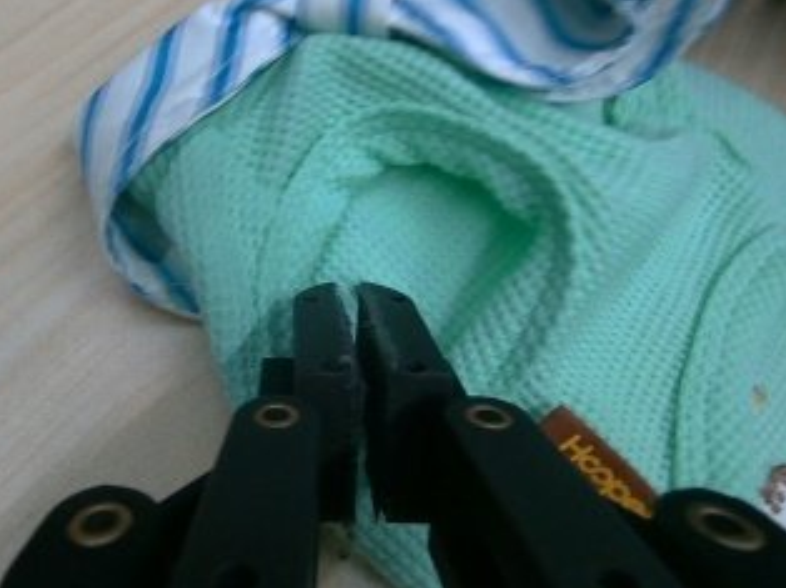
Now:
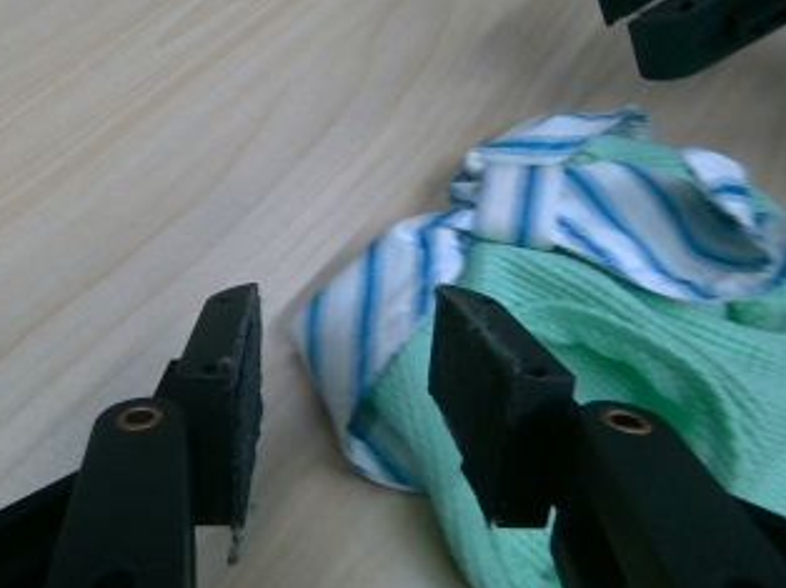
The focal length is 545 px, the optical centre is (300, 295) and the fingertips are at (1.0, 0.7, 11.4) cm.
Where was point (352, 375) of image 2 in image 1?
[117, 164]
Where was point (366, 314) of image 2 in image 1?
[148, 100]
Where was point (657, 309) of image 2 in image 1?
[499, 98]
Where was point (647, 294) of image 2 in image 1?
[489, 81]
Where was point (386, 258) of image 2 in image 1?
[184, 43]
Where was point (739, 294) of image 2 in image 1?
[596, 74]
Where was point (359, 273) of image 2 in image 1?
[150, 60]
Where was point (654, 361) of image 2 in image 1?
[496, 164]
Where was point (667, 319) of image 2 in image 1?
[509, 109]
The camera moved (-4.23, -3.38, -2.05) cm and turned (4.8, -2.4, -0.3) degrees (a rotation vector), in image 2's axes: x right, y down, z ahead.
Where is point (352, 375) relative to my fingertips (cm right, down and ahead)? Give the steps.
In image 1: (117, 164)
Lens distortion: small
With the camera's turn undone = (117, 164) rotated by (-4.8, 2.4, 0.3) degrees = (145, 212)
Disparity in x = 145 - 352 = -207 px
Pixels from centre = 145 - 300 = -155 px
Depth = (focal length * move right - pixels from centre * move ahead) / disparity = (545 * (-4.23) - (-155) * (-2.05)) / (-207) = (-2305.35 - 317.75) / (-207) = -2623.1 / (-207) = 12.7 cm
Right of the camera = (x - centre x) * depth / focal length = (352 - 300) * 12.7 / 545 = 1.2 cm
Down from the camera = (y - centre y) * depth / focal length = (375 - 295) * 12.7 / 545 = 1.9 cm
From the fingertips = (right, down, depth) - fingertips = (1.2, 1.9, 12.7) - (1.0, 0.7, 11.4) = (0.2, 1.2, 1.3) cm
If I closed now, would that point be between the fingertips? maybe
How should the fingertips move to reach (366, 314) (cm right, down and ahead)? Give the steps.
In image 1: (148, 100)
Lens distortion: small
With the camera's turn undone = (148, 100) rotated by (-4.8, 2.4, 0.3) degrees = (177, 151)
Disparity in x = 177 - 366 = -189 px
Pixels from centre = 177 - 300 = -123 px
Depth = (focal length * move right - pixels from centre * move ahead) / disparity = (545 * (-4.23) - (-123) * (-2.05)) / (-189) = (-2305.35 - 252.15) / (-189) = -2557.5 / (-189) = 13.5 cm
Right of the camera = (x - centre x) * depth / focal length = (366 - 300) * 13.5 / 545 = 1.6 cm
Down from the camera = (y - centre y) * depth / focal length = (314 - 295) * 13.5 / 545 = 0.5 cm
From the fingertips = (right, down, depth) - fingertips = (1.6, 0.5, 13.5) - (1.0, 0.7, 11.4) = (0.6, -0.2, 2.1) cm
If I closed now, would that point be between the fingertips? no
